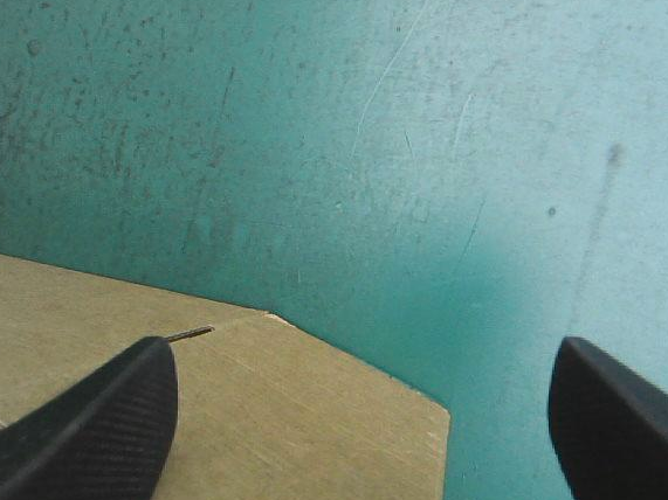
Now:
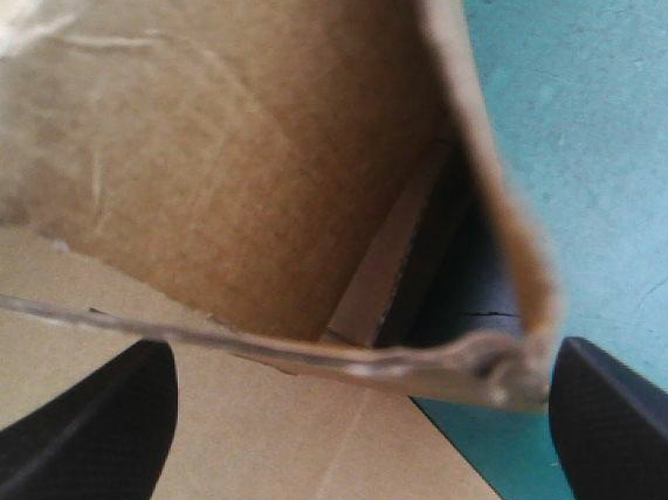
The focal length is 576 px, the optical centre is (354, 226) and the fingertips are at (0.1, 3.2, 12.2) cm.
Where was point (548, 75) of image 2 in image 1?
[275, 225]
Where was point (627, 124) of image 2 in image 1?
[342, 258]
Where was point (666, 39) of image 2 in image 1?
[353, 182]
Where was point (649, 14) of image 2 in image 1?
[337, 161]
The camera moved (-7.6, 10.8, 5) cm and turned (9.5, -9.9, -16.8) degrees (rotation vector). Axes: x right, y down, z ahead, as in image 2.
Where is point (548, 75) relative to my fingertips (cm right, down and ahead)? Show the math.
Same point in image 1: (275, 225)
Lens distortion: small
Corrected for the turn = (275, 225) rotated by (-9.5, 9.9, 16.8) degrees = (363, 311)
Shift in y = 311 - 75 = 236 px
Pixels from centre = 311 - 226 = 85 px
Depth = (focal length * move down - pixels from centre * move ahead) / shift = (576 * 10.8 - 85 * 5) / 236 = (6220.8 - 425) / 236 = 5795.8 / 236 = 24.6 cm
Right of the camera = (x - centre x) * depth / focal length = (548 - 354) * 24.6 / 576 = 8.3 cm
Down from the camera = (y - centre y) * depth / focal length = (75 - 226) * 24.6 / 576 = -6.4 cm
From the fingertips = (right, down, depth) - fingertips = (8.3, -6.4, 24.6) - (0.1, 3.2, 12.2) = (8.2, -9.6, 12.4) cm
Between the fingers? no
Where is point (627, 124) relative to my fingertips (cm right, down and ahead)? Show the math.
Same point in image 1: (342, 258)
Lens distortion: small
Corrected for the turn = (342, 258) rotated by (-9.5, 9.9, 16.8) degrees = (418, 365)
Shift in y = 365 - 124 = 241 px
Pixels from centre = 365 - 226 = 139 px
Depth = (focal length * move down - pixels from centre * move ahead) / shift = (576 * 10.8 - 139 * 5) / 241 = (6220.8 - 695) / 241 = 5525.8 / 241 = 22.9 cm
Right of the camera ≈ 10.7 cm
Down from the camera ≈ -4.0 cm
From the fingertips = (right, down, depth) - fingertips = (10.7, -4.0, 22.9) - (0.1, 3.2, 12.2) = (10.6, -7.2, 10.7) cm
Between the fingers? no
